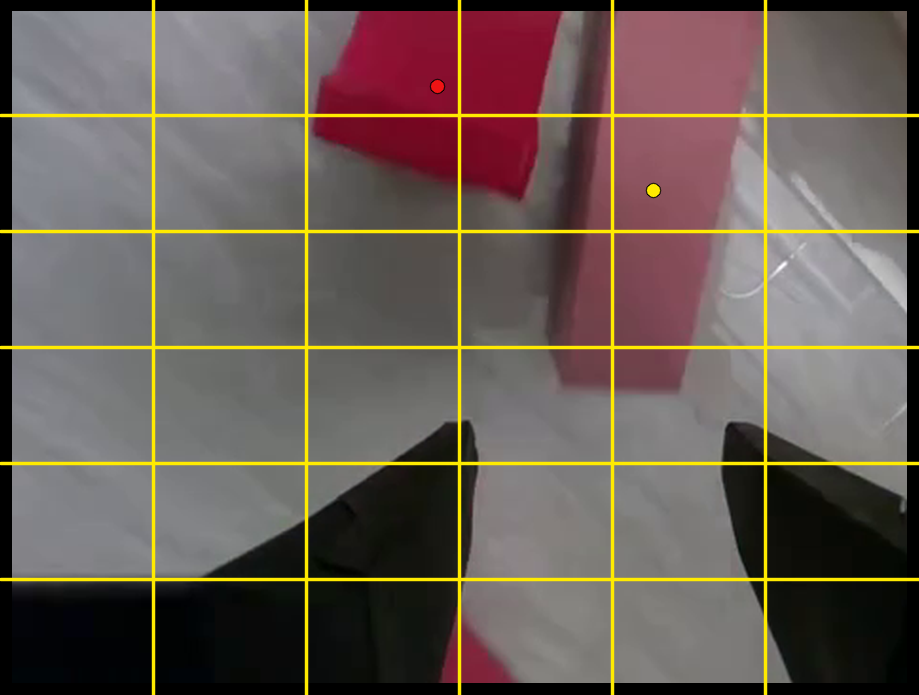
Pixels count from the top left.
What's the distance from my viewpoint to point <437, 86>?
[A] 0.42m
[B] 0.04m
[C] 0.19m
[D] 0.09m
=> D
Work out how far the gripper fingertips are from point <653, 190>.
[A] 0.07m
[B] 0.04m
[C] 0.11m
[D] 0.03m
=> B
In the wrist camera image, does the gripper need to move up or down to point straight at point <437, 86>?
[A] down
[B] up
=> B
